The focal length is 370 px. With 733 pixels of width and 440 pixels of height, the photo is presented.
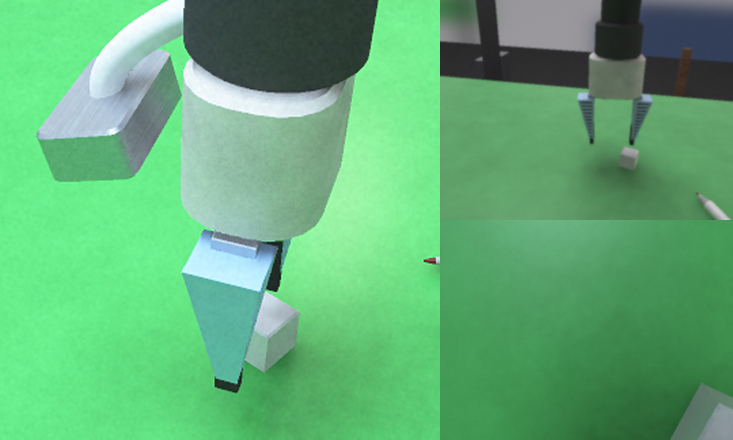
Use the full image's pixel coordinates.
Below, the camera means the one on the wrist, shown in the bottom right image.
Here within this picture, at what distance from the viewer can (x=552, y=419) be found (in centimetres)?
15.6

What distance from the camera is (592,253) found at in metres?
0.146

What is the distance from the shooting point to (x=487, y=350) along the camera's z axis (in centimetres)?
15.3

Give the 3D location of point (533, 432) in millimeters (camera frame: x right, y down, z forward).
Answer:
(-23, 44, 157)

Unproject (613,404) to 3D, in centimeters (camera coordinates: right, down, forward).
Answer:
(1.1, 3.2, 15.4)

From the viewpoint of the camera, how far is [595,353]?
5.95 inches

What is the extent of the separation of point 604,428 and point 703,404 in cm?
4.4

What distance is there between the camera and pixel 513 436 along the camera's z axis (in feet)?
0.518

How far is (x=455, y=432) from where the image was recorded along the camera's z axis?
159 mm

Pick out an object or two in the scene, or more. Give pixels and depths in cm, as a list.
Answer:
- block (723,437): 12.4 cm

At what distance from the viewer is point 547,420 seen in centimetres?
15.6

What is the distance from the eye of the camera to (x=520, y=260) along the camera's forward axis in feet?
0.485
